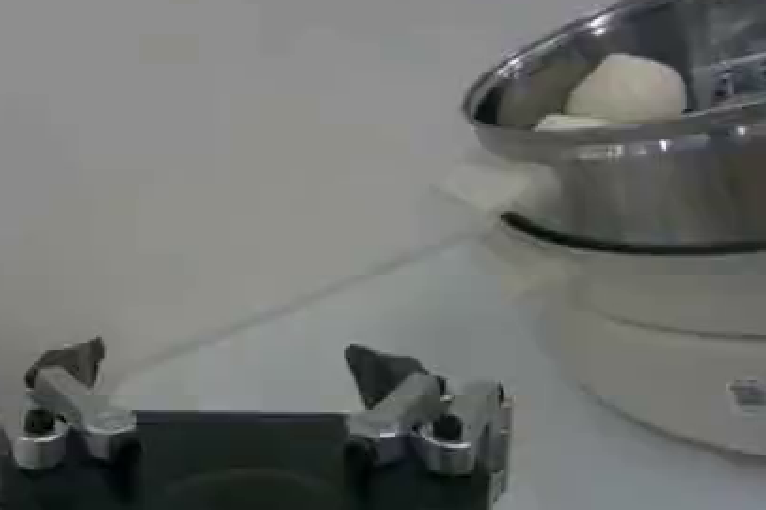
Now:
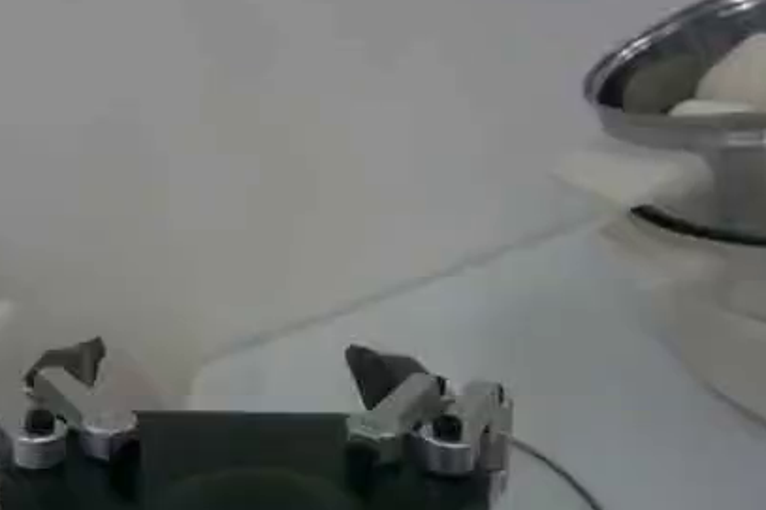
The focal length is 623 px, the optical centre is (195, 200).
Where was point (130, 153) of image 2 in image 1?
[48, 164]
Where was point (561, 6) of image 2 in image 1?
[458, 24]
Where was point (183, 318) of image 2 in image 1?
[105, 329]
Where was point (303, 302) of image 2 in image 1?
[223, 310]
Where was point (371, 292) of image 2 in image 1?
[289, 299]
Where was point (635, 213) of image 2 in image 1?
[504, 222]
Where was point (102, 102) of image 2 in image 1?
[19, 113]
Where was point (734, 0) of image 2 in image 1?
[598, 24]
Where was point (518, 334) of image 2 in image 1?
[419, 336]
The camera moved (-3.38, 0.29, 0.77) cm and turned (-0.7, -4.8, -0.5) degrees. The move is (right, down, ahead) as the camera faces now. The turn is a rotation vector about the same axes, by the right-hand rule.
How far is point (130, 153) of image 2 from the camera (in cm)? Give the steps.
Match in image 1: (48, 164)
Lens distortion: small
With the camera's turn undone = (48, 164) rotated by (0.7, 4.8, 0.5) degrees = (102, 156)
Parallax in x = 102 - 130 = -28 px
Pixels from centre = 102 - 195 = -93 px
Depth = (focal length * move right - pixels from centre * move ahead) / parallax = (623 * (-3.38) - (-93) * 0.77) / (-28) = (-2105.74 - (-71.61)) / (-28) = -2034.13 / (-28) = 72.6 cm
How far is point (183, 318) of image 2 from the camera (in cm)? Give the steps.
Match in image 1: (105, 329)
Lens distortion: small
With the camera's turn undone = (105, 329) rotated by (0.7, 4.8, 0.5) degrees = (157, 319)
Parallax in x = 157 - 183 = -26 px
Pixels from centre = 157 - 195 = -38 px
Depth = (focal length * move right - pixels from centre * move ahead) / parallax = (623 * (-3.38) - (-38) * 0.77) / (-26) = (-2105.74 - (-29.26)) / (-26) = -2076.48 / (-26) = 79.9 cm
